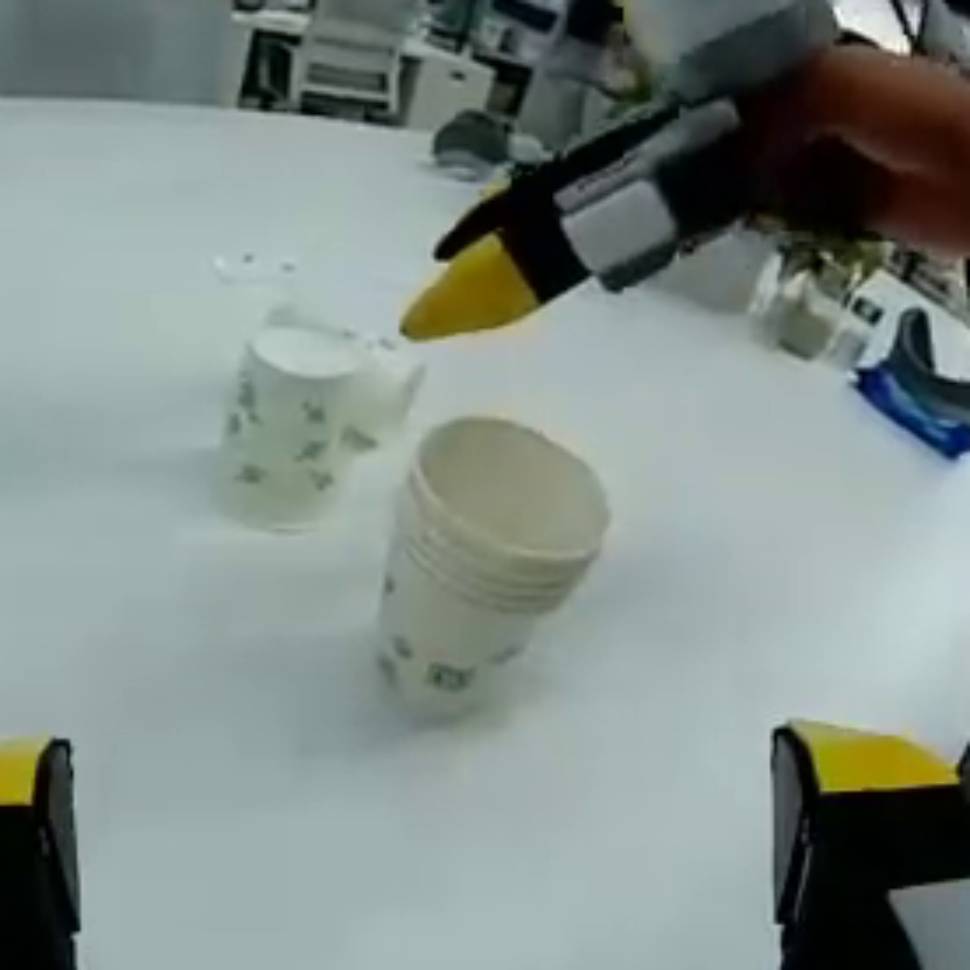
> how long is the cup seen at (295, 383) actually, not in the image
~10.0 centimetres
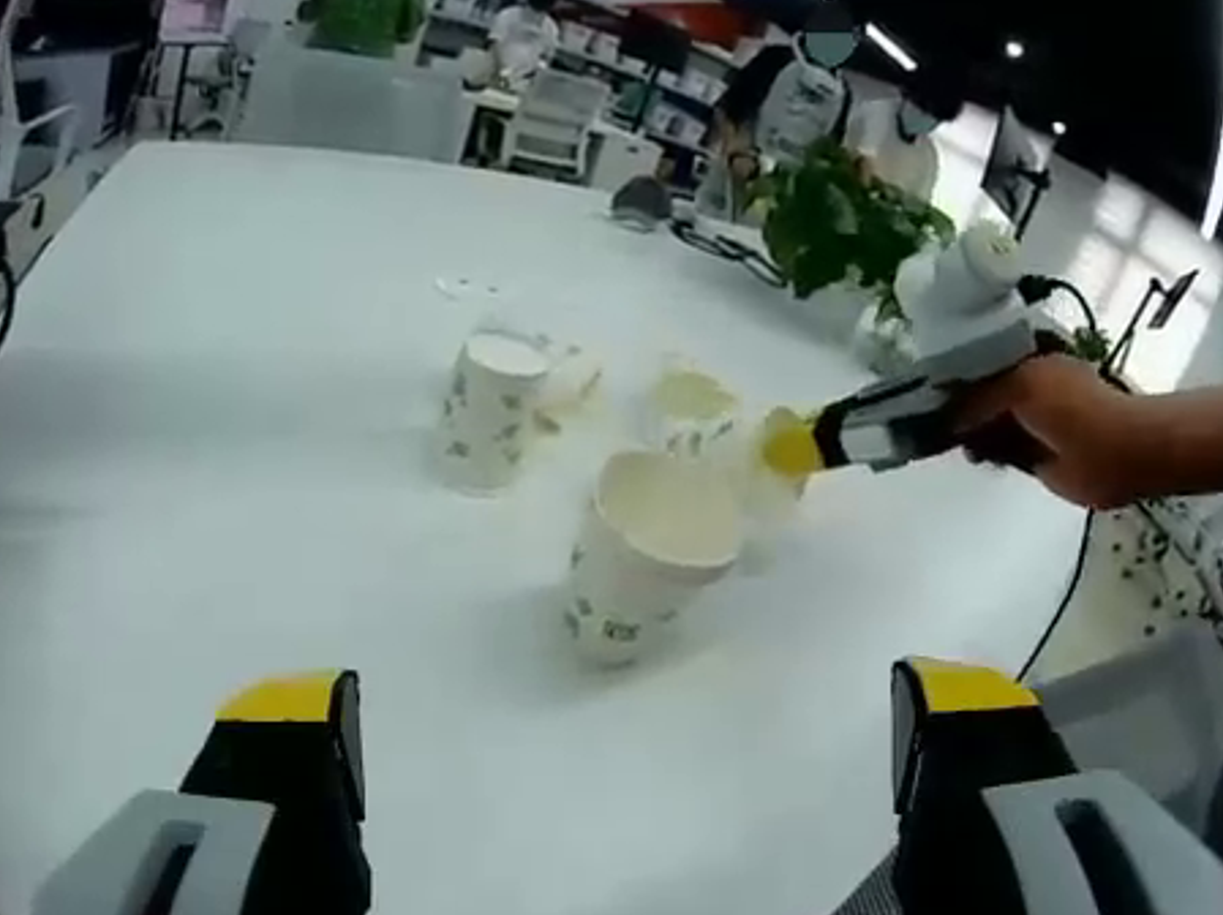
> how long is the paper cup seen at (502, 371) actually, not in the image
~9.9 centimetres
